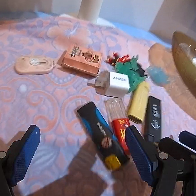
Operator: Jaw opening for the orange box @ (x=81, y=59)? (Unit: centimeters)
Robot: around 5.6 cm
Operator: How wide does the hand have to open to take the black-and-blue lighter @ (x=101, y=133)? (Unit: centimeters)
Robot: around 2.3 cm
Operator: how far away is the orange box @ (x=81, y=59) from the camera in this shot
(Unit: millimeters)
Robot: around 197 mm
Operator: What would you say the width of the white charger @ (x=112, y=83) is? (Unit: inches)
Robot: around 1.3 in
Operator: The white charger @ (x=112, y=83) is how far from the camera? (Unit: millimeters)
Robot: around 172 mm
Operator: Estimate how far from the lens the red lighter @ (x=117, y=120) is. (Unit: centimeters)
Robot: around 15.7 cm
